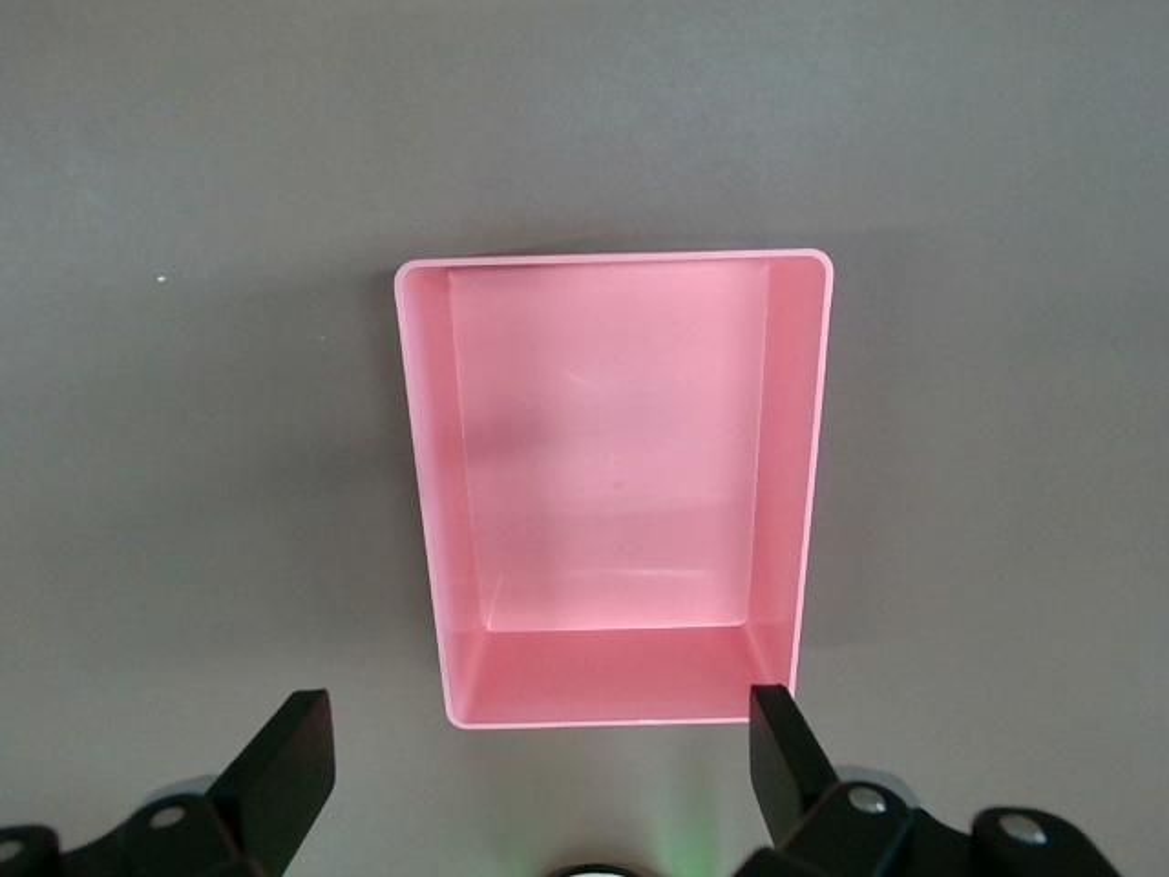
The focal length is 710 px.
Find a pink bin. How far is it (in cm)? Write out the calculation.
Pixel: (610, 494)
Endpoints: (613, 256), (624, 724)
Apparent size = √((624 - 613)² + (724 - 256)²) = 468 px
Physical size ≈ 32.4 cm
Distance = focal length · physical size / apparent size = 710 · 32.4 / 468 = 49.2 cm
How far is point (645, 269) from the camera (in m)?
0.48
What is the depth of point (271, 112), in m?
0.44
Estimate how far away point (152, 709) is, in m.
0.61
